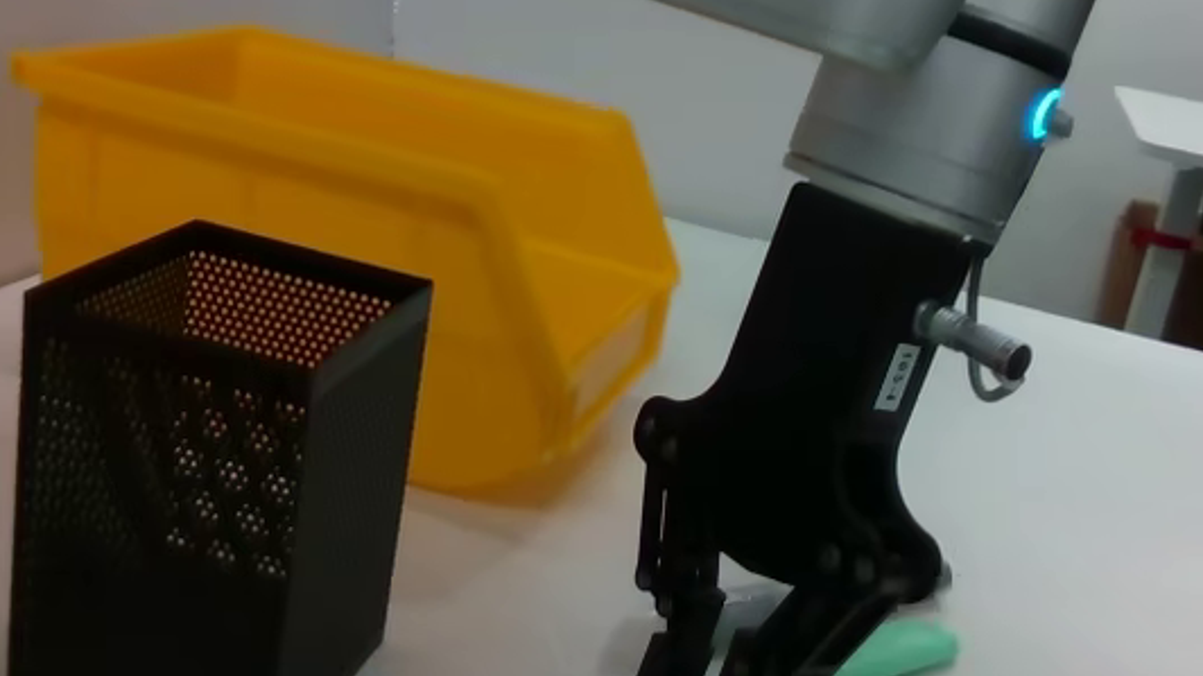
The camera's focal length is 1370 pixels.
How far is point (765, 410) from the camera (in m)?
0.340
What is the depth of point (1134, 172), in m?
2.682
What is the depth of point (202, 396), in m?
0.304
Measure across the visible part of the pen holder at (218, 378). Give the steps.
Physical size ≈ 9.7 cm
Opposite edges: (19, 466), (398, 518)
Apparent size = √((398 - 19)² + (518 - 466)²) = 383 px
